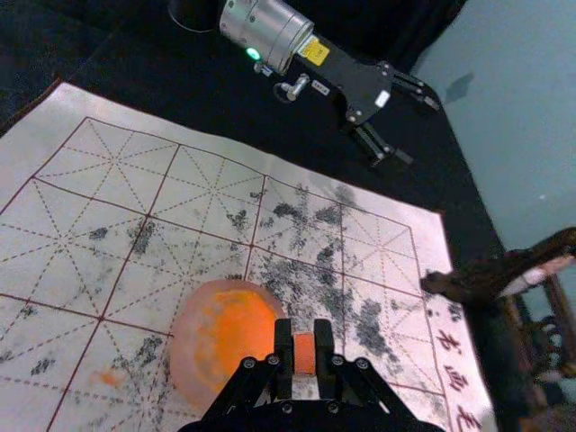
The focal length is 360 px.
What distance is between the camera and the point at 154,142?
1.230ft

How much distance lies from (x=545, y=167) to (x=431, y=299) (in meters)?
0.264

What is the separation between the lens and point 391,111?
636mm

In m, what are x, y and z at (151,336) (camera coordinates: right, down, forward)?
(-0.099, 0.089, 0.261)

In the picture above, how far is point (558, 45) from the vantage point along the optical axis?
0.511 meters

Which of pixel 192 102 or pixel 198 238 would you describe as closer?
pixel 198 238

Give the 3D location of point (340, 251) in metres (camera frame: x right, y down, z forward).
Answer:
(0.059, 0.038, 0.381)

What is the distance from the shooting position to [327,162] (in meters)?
0.467

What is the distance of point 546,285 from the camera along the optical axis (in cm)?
30.9

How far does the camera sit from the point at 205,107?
0.444m

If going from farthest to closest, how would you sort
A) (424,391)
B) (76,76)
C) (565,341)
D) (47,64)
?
(47,64)
(76,76)
(424,391)
(565,341)

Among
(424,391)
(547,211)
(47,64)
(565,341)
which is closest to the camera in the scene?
(565,341)

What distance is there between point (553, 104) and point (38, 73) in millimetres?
1024

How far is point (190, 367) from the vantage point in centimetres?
24.5

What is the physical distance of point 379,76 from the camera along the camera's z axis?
1.119ft

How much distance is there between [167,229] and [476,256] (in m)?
0.387

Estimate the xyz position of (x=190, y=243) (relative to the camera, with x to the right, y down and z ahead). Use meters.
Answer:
(-0.086, 0.025, 0.320)

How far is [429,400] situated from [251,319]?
0.177 metres

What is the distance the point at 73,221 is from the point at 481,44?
75.5 cm

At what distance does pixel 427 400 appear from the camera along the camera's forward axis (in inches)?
12.18

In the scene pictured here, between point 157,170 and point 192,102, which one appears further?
point 192,102

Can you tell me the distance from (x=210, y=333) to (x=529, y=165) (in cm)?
49.6

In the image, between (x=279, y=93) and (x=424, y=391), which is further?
(x=279, y=93)
